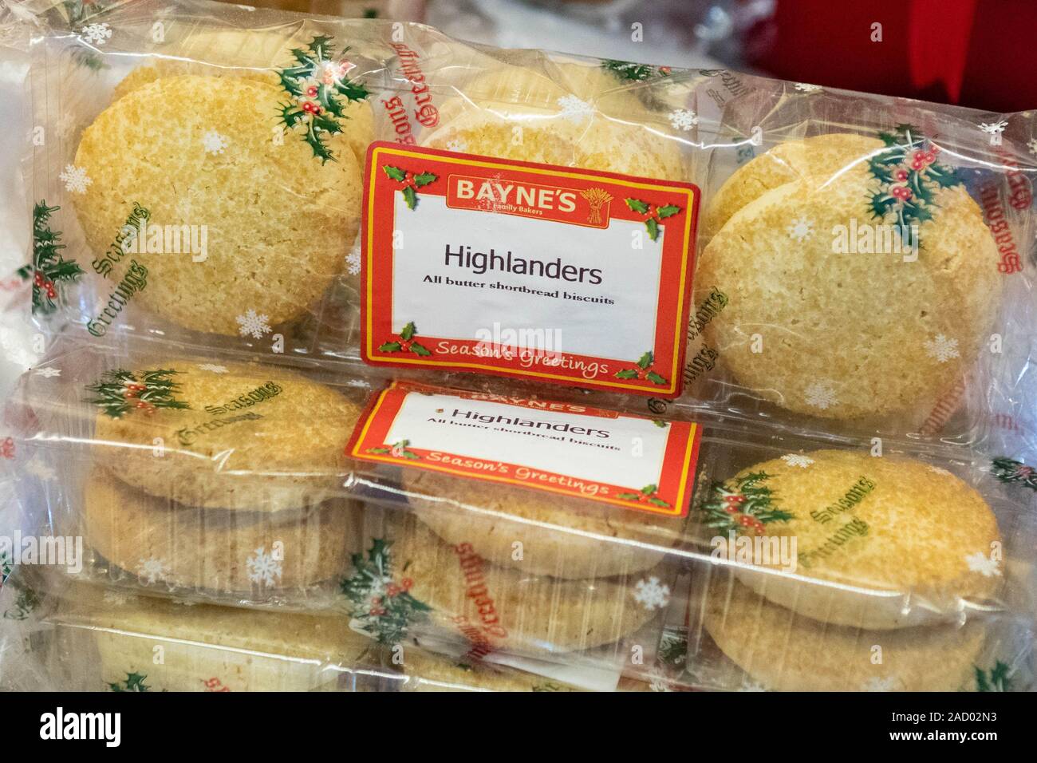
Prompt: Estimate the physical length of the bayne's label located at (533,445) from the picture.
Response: 2.8in.

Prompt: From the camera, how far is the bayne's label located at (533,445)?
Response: 11.1in.

